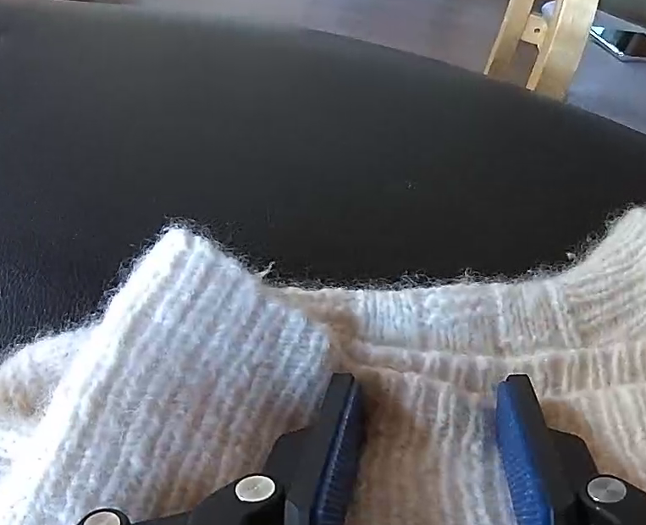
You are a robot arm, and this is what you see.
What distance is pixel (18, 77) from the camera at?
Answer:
241 mm
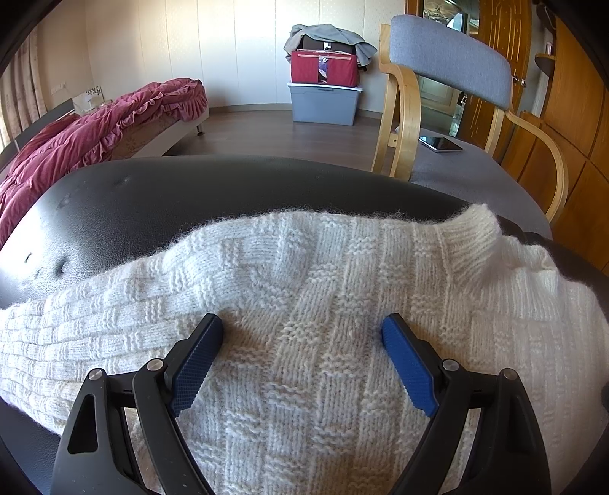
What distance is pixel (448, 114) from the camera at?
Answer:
2163 mm
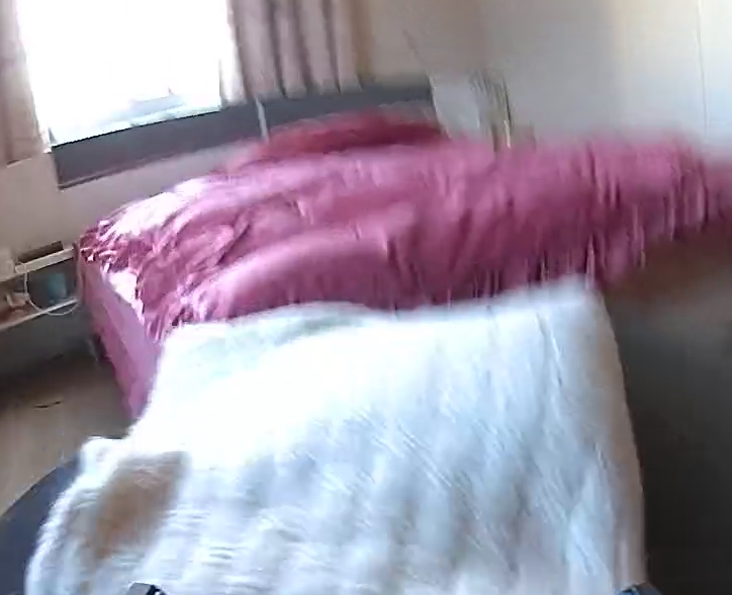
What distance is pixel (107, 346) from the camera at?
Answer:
1681 mm
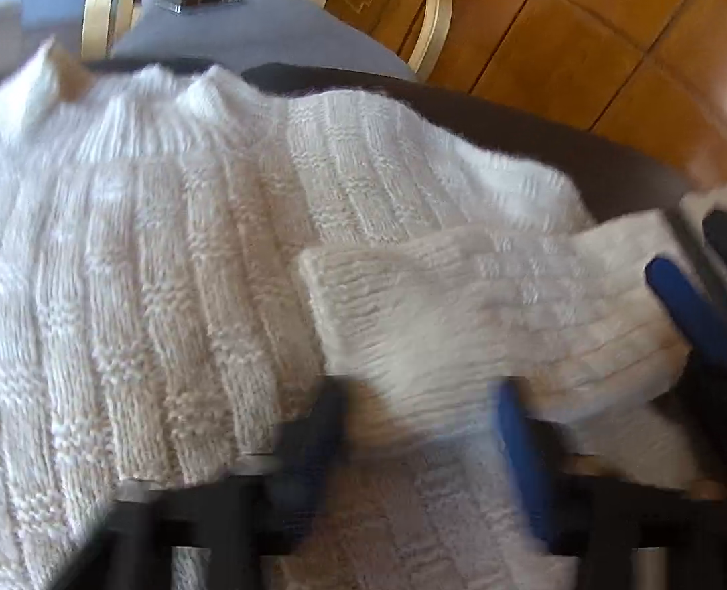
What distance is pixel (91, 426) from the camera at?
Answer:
95 mm
